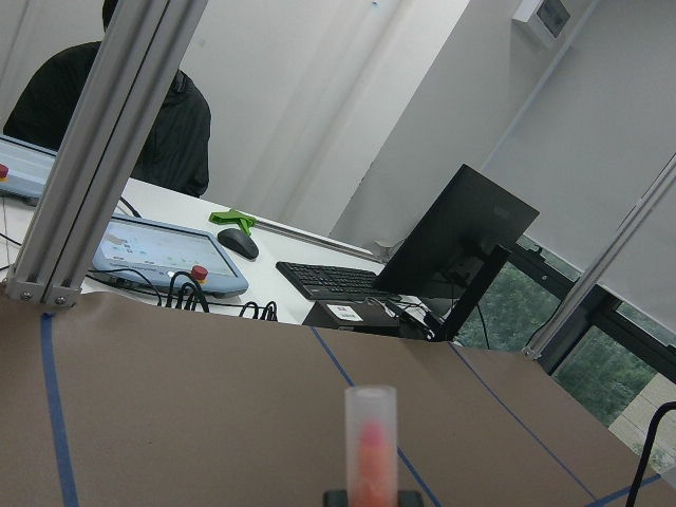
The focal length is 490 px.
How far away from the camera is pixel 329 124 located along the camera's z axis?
257.1 centimetres

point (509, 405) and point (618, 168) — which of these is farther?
point (618, 168)

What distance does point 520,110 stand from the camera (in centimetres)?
265.9

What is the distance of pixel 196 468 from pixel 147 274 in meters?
0.45

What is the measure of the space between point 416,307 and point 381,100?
4.026 feet

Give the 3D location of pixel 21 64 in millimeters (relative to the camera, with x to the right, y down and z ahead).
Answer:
(-1278, -771, 1968)

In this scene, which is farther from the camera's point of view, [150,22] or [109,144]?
[109,144]

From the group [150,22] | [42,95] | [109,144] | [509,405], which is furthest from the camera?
[42,95]

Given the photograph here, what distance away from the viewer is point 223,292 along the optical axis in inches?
36.10

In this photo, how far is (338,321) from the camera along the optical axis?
980mm

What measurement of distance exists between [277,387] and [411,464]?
0.650 ft

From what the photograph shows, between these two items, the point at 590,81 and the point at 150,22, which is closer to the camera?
the point at 150,22

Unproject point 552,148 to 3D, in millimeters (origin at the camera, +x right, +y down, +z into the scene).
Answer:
(1113, -556, 2540)

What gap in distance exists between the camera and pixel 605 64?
2.41 metres

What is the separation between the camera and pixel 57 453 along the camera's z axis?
0.39 meters

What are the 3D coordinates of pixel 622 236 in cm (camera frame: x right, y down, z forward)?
(68.7, -4.7, 118.2)

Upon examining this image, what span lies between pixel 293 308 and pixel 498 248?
49.4 cm

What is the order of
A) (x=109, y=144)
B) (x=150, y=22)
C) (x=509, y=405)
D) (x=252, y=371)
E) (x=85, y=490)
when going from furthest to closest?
(x=509, y=405), (x=252, y=371), (x=109, y=144), (x=150, y=22), (x=85, y=490)

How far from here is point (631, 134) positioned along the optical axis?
90.49 inches

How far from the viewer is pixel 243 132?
263.4cm

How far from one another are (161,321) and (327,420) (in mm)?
240

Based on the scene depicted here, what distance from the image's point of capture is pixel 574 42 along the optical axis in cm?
252.7

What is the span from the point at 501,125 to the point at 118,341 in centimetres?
251.9
